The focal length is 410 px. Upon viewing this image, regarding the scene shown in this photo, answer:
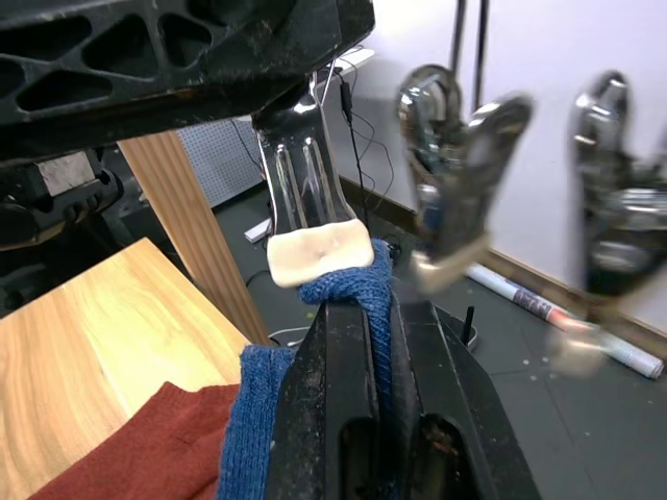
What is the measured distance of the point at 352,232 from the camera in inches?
3.62

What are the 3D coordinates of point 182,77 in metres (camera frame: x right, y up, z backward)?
(-0.024, 0.027, -0.065)

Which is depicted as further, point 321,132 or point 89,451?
point 89,451

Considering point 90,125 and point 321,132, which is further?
point 321,132

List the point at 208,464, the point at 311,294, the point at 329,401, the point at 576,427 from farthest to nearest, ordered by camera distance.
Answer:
the point at 576,427, the point at 208,464, the point at 311,294, the point at 329,401

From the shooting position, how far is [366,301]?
82 millimetres

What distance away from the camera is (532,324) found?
103.4 cm

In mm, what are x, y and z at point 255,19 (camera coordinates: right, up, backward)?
(-13, 37, -65)

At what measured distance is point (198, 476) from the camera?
23.9 cm

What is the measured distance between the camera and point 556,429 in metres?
0.839

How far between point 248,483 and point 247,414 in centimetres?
1.4

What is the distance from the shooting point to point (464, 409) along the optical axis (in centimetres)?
6.1

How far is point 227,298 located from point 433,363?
1.280 feet

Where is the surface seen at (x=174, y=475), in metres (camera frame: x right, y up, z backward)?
(-0.097, -0.138, -0.243)

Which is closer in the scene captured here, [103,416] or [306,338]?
[306,338]

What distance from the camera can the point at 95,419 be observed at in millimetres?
297

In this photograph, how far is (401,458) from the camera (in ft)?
0.212

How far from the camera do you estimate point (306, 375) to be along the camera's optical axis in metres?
0.068

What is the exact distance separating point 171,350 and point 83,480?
10.4cm

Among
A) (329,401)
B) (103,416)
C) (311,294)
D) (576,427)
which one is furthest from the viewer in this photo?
(576,427)

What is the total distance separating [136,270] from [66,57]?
41.0 centimetres

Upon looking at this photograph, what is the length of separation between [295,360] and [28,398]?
0.364 meters
